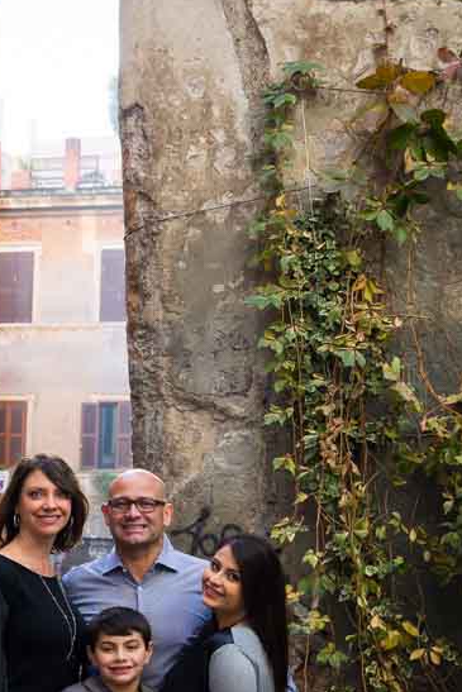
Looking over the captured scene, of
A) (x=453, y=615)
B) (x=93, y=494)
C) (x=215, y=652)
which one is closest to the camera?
(x=215, y=652)

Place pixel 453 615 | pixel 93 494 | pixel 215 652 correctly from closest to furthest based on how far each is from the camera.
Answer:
pixel 215 652 → pixel 453 615 → pixel 93 494

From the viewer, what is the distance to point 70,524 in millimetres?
4043

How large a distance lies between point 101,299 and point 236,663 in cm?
2869

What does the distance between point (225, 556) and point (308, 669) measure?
113 centimetres

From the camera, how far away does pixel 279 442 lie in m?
5.01

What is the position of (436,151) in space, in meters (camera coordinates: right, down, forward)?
(0.66, -0.63, 4.91)

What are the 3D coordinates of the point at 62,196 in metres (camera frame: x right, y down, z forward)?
(-3.67, -3.25, 32.58)

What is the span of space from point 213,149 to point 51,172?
3948 cm

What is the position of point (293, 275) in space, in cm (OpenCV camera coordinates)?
(20, -23, 495)

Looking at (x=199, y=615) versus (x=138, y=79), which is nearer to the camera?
(x=199, y=615)

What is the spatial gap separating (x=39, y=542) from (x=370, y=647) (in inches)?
52.4

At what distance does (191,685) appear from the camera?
12.3 feet

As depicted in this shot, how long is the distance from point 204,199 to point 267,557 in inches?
67.0

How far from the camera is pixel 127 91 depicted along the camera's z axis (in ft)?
17.5

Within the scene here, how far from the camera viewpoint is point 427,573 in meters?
4.86

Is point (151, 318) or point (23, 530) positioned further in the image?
point (151, 318)

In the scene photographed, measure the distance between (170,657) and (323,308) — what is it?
1455 mm

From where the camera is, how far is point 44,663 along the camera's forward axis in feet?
12.2

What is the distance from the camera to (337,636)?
4.84 m

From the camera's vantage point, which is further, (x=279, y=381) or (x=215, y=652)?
(x=279, y=381)

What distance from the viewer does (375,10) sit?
5151 millimetres

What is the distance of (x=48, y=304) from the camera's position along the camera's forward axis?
32.5 metres
